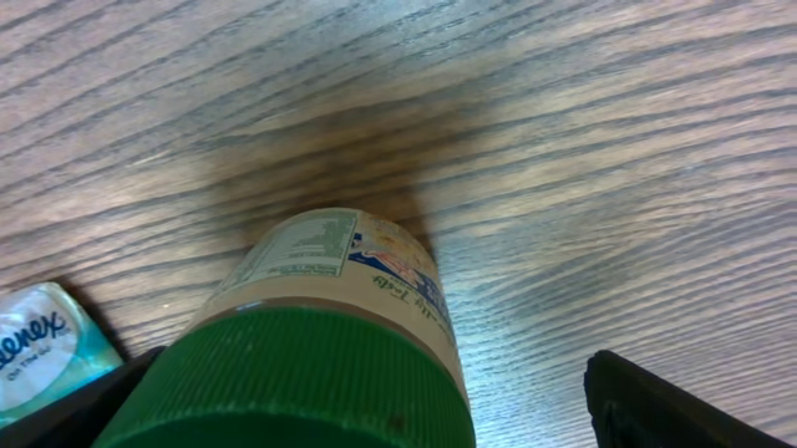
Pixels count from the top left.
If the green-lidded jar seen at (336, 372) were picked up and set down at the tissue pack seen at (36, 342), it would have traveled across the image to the left.
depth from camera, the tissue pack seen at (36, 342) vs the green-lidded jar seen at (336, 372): farther
